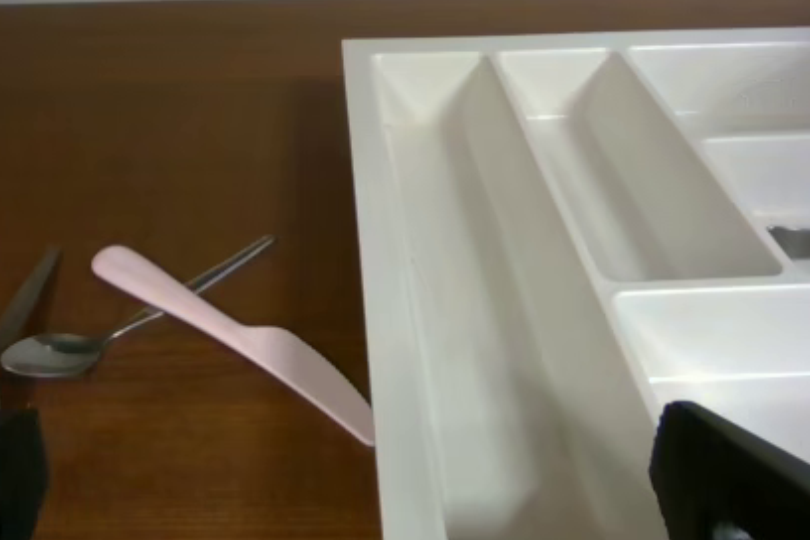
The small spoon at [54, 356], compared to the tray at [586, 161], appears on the left side in the image.
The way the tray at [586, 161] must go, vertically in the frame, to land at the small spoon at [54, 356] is down.
